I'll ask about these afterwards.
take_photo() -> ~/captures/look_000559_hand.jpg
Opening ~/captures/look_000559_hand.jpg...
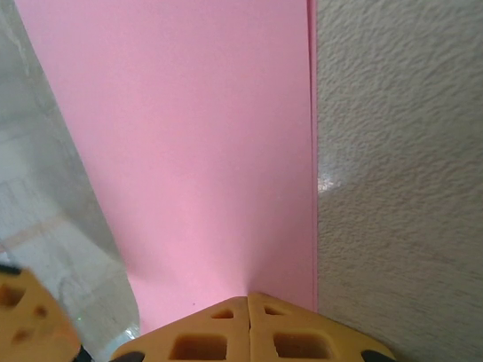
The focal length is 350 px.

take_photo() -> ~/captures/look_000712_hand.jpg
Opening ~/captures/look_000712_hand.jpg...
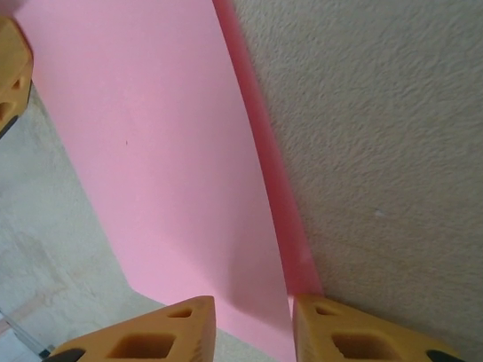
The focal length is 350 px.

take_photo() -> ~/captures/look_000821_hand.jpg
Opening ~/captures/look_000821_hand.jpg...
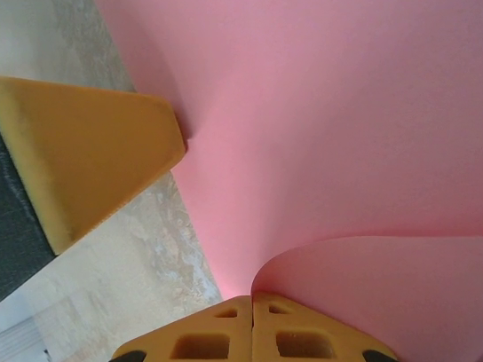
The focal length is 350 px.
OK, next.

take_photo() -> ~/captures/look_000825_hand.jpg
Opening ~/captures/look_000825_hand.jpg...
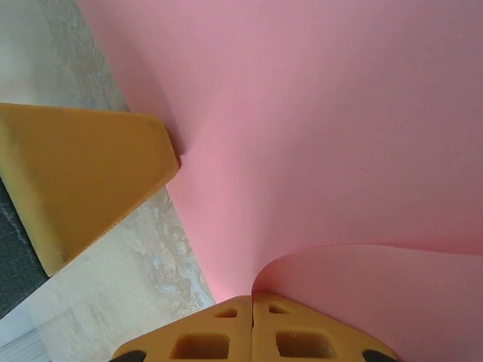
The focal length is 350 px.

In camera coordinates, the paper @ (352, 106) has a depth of 0.056 m.
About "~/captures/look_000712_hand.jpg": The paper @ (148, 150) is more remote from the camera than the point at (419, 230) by 0.043 m.
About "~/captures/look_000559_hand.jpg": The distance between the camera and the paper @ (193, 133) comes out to 0.078 m.
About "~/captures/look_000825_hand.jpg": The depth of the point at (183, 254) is 0.116 m.
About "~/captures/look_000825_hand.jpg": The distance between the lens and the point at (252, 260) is 0.090 m.
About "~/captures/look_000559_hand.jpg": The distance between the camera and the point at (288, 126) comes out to 0.059 m.
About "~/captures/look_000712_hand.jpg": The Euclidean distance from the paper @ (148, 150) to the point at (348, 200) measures 0.063 m.
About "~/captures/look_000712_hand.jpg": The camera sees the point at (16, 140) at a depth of 0.173 m.
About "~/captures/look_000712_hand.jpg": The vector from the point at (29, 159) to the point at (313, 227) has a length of 0.156 m.
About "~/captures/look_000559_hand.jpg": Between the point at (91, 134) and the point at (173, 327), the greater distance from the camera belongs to the point at (91, 134).
